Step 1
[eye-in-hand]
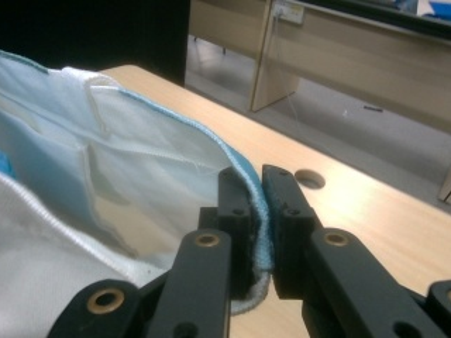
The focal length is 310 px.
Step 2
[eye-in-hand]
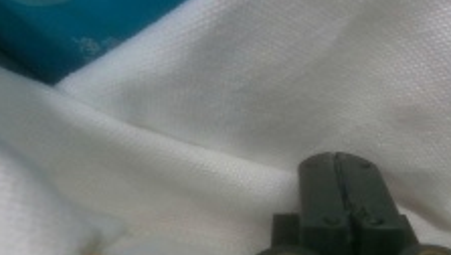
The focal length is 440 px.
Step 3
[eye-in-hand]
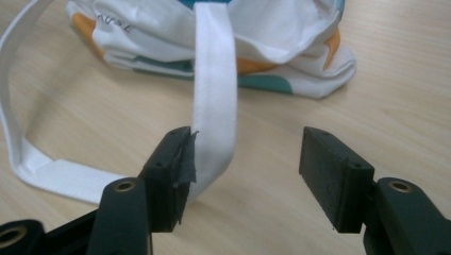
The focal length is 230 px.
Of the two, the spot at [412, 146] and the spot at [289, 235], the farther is the spot at [412, 146].
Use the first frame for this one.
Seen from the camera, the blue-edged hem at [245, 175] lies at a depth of 0.3 ft.
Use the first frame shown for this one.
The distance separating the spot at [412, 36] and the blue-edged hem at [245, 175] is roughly 5.1 ft.
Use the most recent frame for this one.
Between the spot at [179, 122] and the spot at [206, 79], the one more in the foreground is the spot at [206, 79].
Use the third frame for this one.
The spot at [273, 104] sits 0.7 ft from the camera.
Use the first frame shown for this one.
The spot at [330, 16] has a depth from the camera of 4.8 ft.
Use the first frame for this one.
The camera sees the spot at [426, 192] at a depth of 5.3 ft.
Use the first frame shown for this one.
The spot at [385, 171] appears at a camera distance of 5.7 ft.
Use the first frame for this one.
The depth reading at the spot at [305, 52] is 5.3 ft.
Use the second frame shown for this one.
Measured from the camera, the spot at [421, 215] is 0.4 ft away.
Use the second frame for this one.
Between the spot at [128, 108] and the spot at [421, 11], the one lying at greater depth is the spot at [128, 108].
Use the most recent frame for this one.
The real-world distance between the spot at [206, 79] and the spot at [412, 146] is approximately 0.5 ft.
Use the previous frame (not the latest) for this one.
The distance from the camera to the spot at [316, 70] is 0.3 ft.
